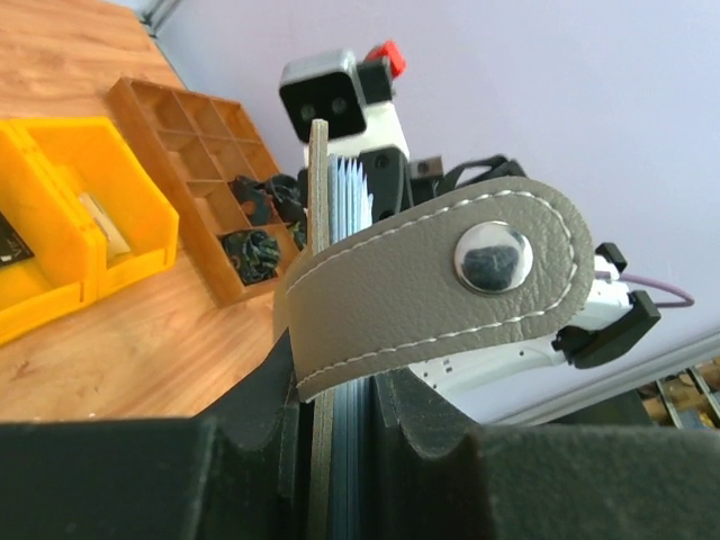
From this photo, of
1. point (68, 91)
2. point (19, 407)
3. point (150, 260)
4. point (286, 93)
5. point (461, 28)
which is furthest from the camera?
point (461, 28)

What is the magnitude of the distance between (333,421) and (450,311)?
3.5 centimetres

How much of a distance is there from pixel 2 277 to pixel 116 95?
13.46 inches

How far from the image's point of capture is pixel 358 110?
26.6cm

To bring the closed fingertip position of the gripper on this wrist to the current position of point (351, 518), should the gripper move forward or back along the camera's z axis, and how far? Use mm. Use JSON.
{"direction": "back", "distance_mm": 62}

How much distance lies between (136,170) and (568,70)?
0.629 m

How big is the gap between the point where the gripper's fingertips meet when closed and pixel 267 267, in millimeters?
528

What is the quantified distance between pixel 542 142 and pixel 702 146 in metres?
0.218

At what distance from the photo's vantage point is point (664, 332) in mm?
794

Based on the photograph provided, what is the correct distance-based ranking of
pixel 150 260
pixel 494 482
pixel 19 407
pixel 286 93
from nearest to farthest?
1. pixel 494 482
2. pixel 286 93
3. pixel 19 407
4. pixel 150 260

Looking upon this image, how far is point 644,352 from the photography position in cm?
81.0

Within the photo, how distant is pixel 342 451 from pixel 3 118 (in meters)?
0.620

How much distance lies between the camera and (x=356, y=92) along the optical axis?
260mm

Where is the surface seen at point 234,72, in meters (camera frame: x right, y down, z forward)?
(-0.236, -0.371, 0.906)

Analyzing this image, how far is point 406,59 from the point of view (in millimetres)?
807

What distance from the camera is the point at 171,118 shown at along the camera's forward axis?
0.742m

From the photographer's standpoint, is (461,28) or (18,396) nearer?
(18,396)

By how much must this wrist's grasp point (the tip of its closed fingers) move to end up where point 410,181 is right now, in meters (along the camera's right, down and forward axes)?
(0.030, -0.065, 0.102)

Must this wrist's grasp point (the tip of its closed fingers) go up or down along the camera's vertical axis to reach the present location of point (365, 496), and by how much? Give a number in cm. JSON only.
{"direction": "down", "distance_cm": 2.1}

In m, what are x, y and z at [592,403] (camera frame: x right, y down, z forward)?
(0.410, 0.236, 0.861)

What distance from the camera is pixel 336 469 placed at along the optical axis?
0.091m

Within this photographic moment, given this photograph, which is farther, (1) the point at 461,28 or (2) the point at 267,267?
(1) the point at 461,28

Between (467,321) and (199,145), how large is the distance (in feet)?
2.381

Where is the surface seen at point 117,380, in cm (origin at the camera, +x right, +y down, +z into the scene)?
(-24.4, 11.1, 47.8)

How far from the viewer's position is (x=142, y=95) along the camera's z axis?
70.1 centimetres

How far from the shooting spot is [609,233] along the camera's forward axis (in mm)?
781

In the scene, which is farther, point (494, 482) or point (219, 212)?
point (219, 212)
